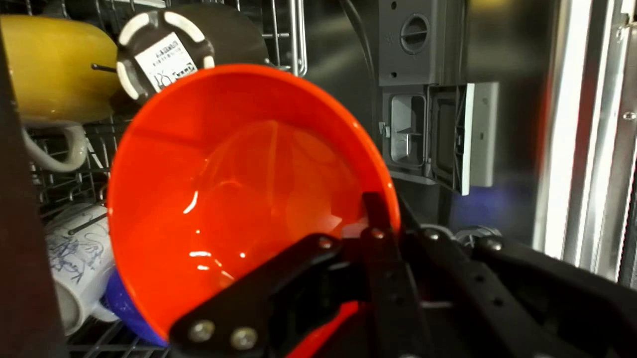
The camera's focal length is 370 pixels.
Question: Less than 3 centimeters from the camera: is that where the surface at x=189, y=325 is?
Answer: no

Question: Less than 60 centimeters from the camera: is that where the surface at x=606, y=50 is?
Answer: yes

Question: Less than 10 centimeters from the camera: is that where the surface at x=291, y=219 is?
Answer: no

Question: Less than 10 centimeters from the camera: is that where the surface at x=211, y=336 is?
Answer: yes

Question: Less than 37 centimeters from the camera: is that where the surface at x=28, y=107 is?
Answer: yes

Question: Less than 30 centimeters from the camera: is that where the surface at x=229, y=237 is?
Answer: yes

